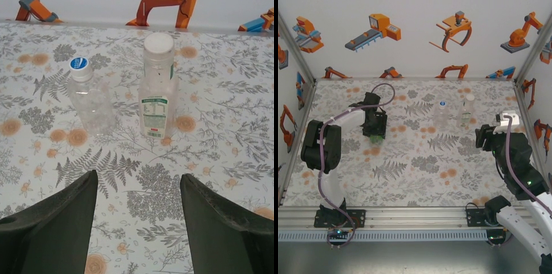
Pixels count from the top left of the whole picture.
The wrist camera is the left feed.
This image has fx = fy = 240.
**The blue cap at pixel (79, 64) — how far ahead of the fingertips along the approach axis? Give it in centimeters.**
23.1 cm

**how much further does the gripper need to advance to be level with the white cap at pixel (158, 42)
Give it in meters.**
0.208 m

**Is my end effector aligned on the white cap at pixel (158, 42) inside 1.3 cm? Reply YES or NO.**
NO

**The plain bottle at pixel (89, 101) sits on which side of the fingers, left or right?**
left

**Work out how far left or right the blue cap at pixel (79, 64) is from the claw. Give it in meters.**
0.089 m to the left

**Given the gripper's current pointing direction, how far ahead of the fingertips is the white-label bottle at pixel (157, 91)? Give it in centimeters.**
20.5 cm

